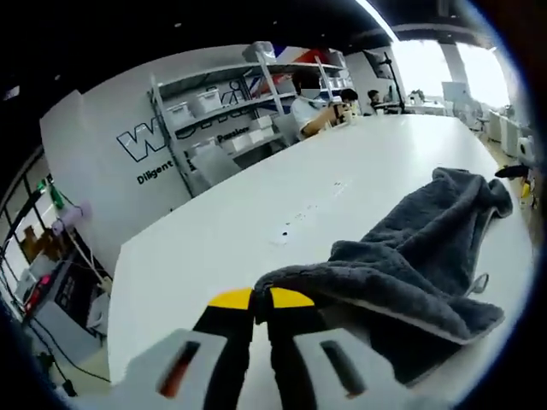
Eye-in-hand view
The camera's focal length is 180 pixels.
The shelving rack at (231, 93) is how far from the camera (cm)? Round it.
About 241cm
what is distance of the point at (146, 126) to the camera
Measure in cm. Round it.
About 179cm
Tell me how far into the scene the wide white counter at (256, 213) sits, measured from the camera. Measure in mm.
About 479mm
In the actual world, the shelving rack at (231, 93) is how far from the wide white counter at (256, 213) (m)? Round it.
About 2.70m
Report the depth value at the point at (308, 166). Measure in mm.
About 674mm
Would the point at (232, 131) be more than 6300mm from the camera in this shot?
No
